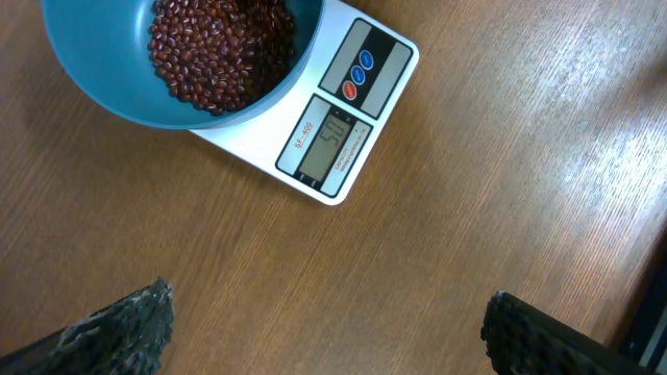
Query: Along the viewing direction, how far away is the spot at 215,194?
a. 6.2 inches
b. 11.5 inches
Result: b
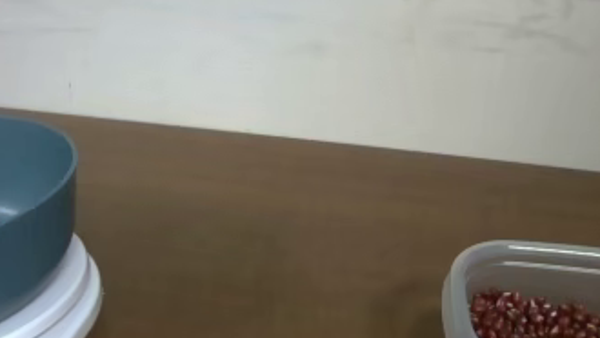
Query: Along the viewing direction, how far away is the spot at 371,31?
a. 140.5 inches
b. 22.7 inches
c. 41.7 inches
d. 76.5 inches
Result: b
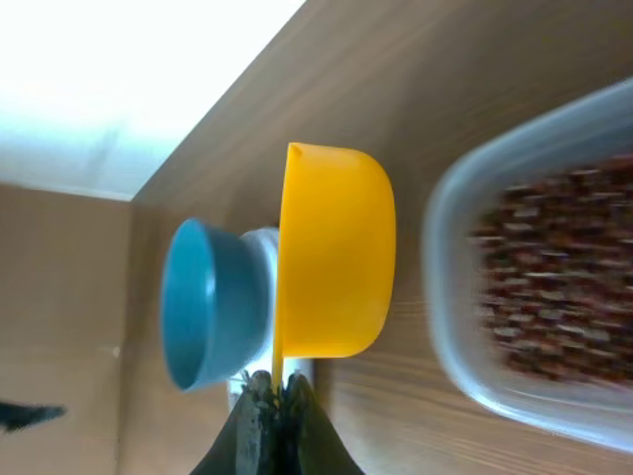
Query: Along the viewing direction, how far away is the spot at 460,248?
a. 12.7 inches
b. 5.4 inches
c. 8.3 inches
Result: c
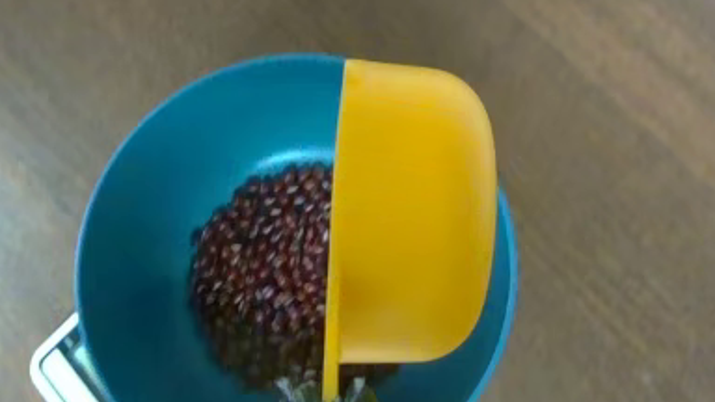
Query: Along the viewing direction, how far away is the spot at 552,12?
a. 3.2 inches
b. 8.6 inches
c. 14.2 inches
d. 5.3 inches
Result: c
